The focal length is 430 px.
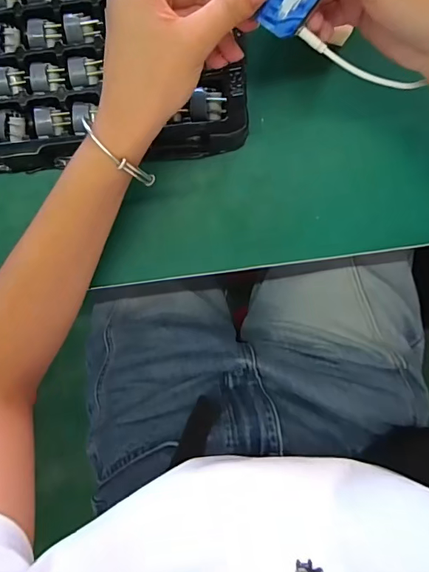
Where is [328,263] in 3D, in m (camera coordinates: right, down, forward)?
(0.125, -0.033, 0.510)

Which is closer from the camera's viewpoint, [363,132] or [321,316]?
[363,132]

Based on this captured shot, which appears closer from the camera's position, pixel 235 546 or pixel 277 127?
pixel 235 546

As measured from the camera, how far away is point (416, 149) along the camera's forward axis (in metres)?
0.347

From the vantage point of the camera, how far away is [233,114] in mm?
307

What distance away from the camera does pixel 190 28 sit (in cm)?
22.1

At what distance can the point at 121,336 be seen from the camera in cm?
53.2

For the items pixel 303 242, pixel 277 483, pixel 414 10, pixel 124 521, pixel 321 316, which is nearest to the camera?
pixel 414 10

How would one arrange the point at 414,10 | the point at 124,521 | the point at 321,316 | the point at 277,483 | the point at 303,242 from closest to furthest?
the point at 414,10
the point at 124,521
the point at 277,483
the point at 303,242
the point at 321,316

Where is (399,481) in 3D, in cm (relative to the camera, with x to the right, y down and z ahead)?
(11.1, 11.4, 31.2)

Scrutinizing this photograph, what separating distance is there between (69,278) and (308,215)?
19.5cm

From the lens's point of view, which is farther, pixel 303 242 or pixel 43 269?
pixel 303 242

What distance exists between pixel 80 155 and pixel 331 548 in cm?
27.5

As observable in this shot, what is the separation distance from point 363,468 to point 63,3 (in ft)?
1.342

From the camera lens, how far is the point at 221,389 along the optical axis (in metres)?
0.498

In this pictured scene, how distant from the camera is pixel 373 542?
11.08 inches

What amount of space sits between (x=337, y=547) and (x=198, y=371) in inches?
8.94

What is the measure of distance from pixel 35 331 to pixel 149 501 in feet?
0.453

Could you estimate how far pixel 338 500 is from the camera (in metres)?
0.308

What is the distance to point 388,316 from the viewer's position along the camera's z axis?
1.679ft

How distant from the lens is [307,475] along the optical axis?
329mm

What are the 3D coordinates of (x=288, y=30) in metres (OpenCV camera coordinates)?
(0.045, -0.158, 0.246)

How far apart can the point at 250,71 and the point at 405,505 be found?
1.029 ft
